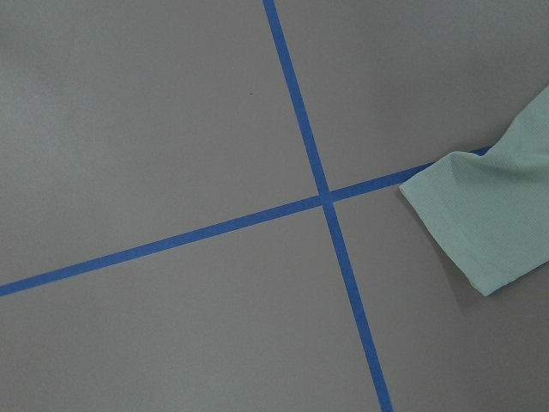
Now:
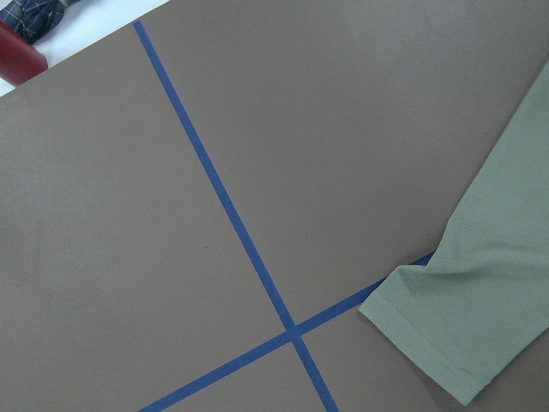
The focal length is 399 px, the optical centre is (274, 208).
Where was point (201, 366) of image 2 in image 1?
[224, 211]
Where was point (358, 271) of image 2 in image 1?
[408, 150]
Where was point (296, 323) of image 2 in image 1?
[331, 189]
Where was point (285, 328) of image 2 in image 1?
[318, 192]
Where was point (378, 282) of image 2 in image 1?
[426, 165]
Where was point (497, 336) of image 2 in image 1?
[531, 240]
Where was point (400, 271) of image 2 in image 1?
[452, 157]
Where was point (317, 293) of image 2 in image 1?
[360, 163]
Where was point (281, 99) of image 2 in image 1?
out of view
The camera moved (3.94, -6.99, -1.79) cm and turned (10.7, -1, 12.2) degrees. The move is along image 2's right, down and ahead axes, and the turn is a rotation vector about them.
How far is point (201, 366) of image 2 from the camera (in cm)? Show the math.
In image 1: (224, 211)
Lens distortion: small
Corrected for the turn = (224, 211) rotated by (-10.7, 1, -12.2) degrees = (240, 296)
Disparity in y = 296 - 366 = -70 px
Pixels from centre = 296 - 208 = 88 px
Depth = (focal length · move down - pixels from centre · move ahead) / disparity = (399 · (-6.99) - 88 · (-1.79)) / (-70) = (-2789.01 - (-157.52)) / (-70) = -2631.49 / (-70) = 37.6 cm
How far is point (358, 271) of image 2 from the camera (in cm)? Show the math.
In image 1: (408, 150)
Lens distortion: small
Corrected for the turn = (408, 150) rotated by (-10.7, 1, -12.2) degrees = (406, 197)
Disparity in y = 197 - 271 = -74 px
Pixels from centre = 197 - 208 = -11 px
Depth = (focal length · move down - pixels from centre · move ahead) / disparity = (399 · (-6.99) - (-11) · (-1.79)) / (-74) = (-2789.01 - 19.69) / (-74) = -2808.7 / (-74) = 38.0 cm
